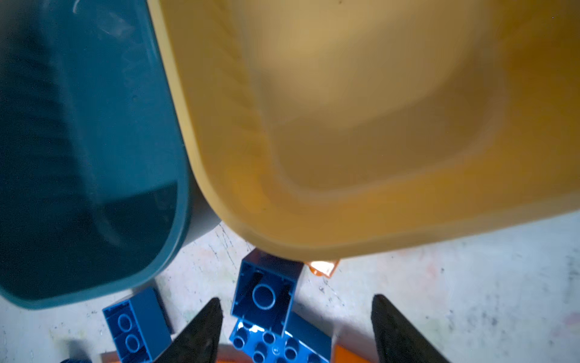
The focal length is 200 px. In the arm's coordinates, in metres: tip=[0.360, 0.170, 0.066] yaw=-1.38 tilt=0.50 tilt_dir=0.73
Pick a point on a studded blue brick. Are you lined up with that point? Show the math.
Studded blue brick: at (275, 345)
Spot straight below the gripper: (301, 287)
Offset right in the image ≈ -0.021 m
Offset up in the image ≈ -0.047 m
Image right, in the arm's axes = (cos(yaw), sin(yaw)) = (cos(-1.38), sin(-1.38)) = (0.190, -0.982)
Image up, in the arm's axes = (-sin(yaw), cos(yaw)) = (0.982, 0.190)
Move = offset right × image right + offset up × image up = -0.021 × (0.190, -0.982) + (-0.047) × (0.982, 0.190) = (-0.050, 0.012) m
Goal = tip + move = (0.360, 0.170) + (-0.050, 0.012) = (0.310, 0.182) m
Length of the move = √((-0.050)² + 0.012²) = 0.051 m
Lined up (within 0.02 m)? 0.051 ≥ 0.02, so no
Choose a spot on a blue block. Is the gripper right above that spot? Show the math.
Blue block: at (263, 295)
Spot straight below the gripper: (301, 287)
Offset right in the image ≈ -0.022 m
Offset up in the image ≈ -0.007 m
Image right, in the arm's axes = (cos(yaw), sin(yaw)) = (cos(-1.38), sin(-1.38)) = (0.190, -0.982)
Image up, in the arm's axes = (-sin(yaw), cos(yaw)) = (0.982, 0.190)
Move = offset right × image right + offset up × image up = -0.022 × (0.190, -0.982) + (-0.007) × (0.982, 0.190) = (-0.011, 0.020) m
Goal = tip + move = (0.360, 0.170) + (-0.011, 0.020) = (0.349, 0.190) m
Length of the move = √((-0.011)² + 0.020²) = 0.023 m
Lined up (within 0.02 m)? 0.023 ≥ 0.02, so no
